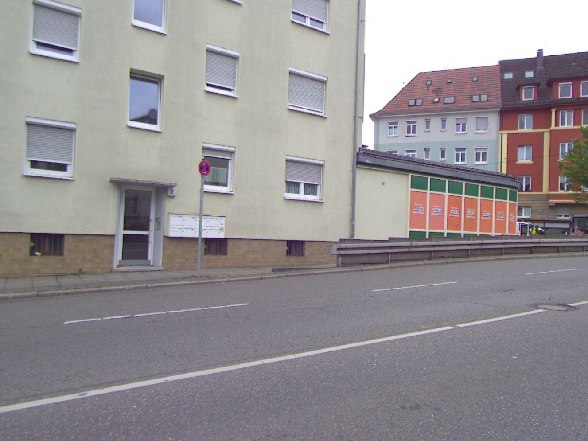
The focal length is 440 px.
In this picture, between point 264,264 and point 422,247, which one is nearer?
point 264,264

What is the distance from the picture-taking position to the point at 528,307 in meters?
7.29

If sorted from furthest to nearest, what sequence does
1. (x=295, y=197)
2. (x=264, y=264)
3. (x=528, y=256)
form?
(x=528, y=256) → (x=295, y=197) → (x=264, y=264)

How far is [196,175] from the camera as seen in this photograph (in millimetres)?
12938

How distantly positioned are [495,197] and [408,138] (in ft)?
107

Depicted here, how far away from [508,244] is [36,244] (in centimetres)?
1736

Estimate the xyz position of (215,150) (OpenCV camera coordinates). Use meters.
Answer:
(-2.42, -2.07, 13.44)

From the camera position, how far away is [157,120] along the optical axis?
1243cm

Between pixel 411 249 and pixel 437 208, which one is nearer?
pixel 411 249

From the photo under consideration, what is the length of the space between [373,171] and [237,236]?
628 cm

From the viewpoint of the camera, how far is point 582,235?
2143cm

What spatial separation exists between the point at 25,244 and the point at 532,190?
4945 cm

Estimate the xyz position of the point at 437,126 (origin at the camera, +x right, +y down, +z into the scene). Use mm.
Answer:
(16869, -10537, 51343)

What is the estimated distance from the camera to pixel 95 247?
1146cm

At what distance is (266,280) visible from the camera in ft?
34.9

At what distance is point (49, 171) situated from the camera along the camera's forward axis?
36.0ft

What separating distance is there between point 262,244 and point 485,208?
12192 millimetres

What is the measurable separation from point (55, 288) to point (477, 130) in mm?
49541

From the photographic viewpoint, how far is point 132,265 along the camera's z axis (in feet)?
38.9

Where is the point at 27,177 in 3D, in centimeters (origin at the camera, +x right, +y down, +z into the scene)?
(-652, -100, 1058)

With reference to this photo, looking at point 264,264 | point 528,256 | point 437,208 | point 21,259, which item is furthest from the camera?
point 437,208

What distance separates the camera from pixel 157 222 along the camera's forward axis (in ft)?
40.9

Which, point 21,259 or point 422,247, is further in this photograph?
point 422,247
